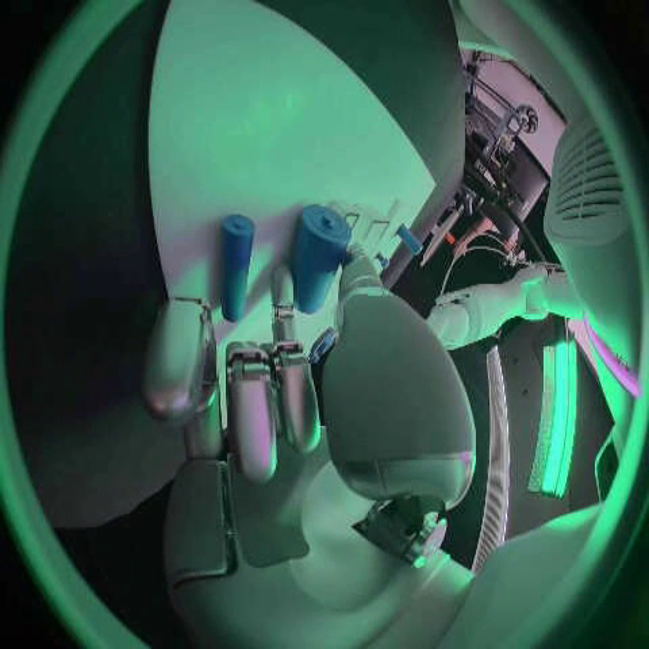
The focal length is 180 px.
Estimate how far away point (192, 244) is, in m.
0.068
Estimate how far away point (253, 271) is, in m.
0.111
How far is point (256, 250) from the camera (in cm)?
10.2
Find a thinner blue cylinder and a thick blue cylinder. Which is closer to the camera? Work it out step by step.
Thinner blue cylinder: pixel (237, 264), depth ≈ 7.7 cm
Thick blue cylinder: pixel (321, 256), depth ≈ 11.2 cm
Comparison: 7.7 < 11.2
Closer to the camera: thinner blue cylinder
